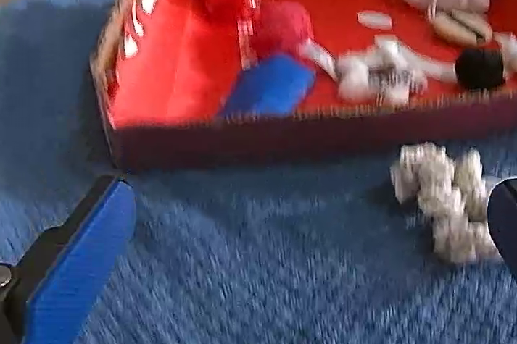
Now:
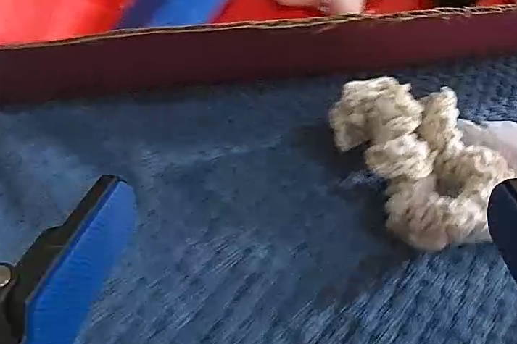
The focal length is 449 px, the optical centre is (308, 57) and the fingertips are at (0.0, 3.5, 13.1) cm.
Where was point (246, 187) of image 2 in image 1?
[329, 229]
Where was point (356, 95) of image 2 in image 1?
[407, 157]
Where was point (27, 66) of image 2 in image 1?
[156, 141]
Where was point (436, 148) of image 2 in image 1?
[467, 193]
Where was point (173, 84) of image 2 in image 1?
[269, 157]
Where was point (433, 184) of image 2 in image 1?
[465, 219]
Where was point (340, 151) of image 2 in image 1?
[399, 202]
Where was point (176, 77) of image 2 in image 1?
[273, 152]
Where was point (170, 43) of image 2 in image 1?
[268, 124]
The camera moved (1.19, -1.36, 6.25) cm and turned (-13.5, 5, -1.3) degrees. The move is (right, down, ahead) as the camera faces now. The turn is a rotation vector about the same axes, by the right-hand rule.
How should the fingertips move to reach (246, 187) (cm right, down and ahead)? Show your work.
Match in image 1: (329, 229)
Lens distortion: too large to triangulate
Estimated depth ≈ 14.9 cm
Right of the camera ≈ -2.1 cm
Down from the camera ≈ 4.5 cm
Offset = (right, down, depth) − fingertips = (-2.1, 4.5, 14.9) − (0.0, 3.5, 13.1) = (-2.1, 1.0, 1.8) cm
Would the fingertips close on that exact spot? no
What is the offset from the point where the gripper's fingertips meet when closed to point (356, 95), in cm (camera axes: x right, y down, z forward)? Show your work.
Match in image 1: (407, 157)
Lens distortion: too large to triangulate
Estimated depth ≈ 15.3 cm
Right of the camera = (x − centre x) × depth ÷ focal length = (356 − 308) × 15.3 ÷ 449 = 1.6 cm
Down from the camera = (y − centre y) × depth ÷ focal length = (95 − 57) × 15.3 ÷ 449 = 1.3 cm
Offset = (right, down, depth) − fingertips = (1.6, 1.3, 15.3) − (0.0, 3.5, 13.1) = (1.6, -2.2, 2.2) cm
Would the fingertips close on that exact spot? no
